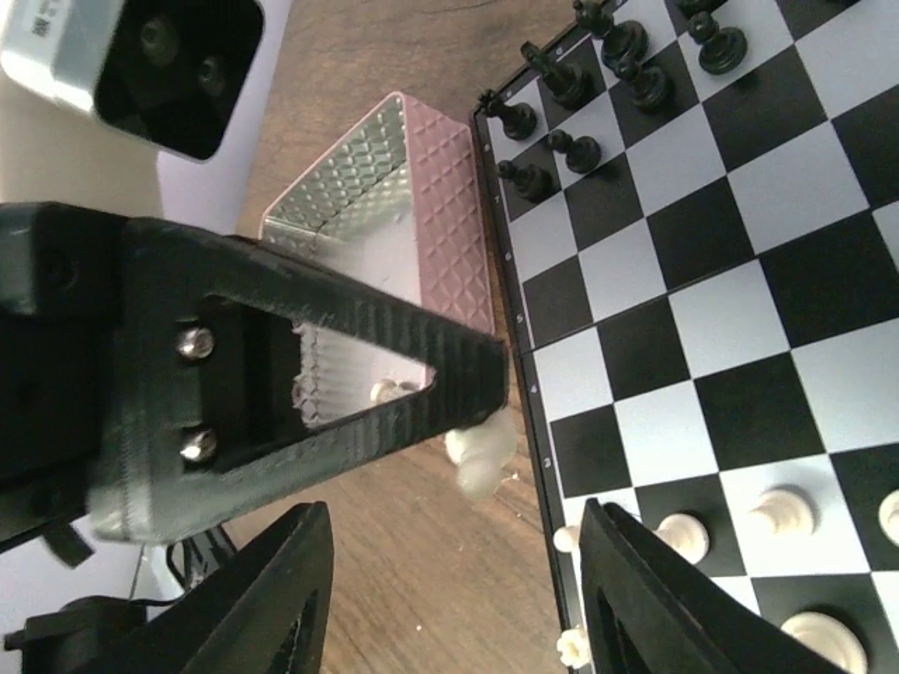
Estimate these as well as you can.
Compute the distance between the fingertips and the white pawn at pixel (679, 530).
Approximately 0.115 meters
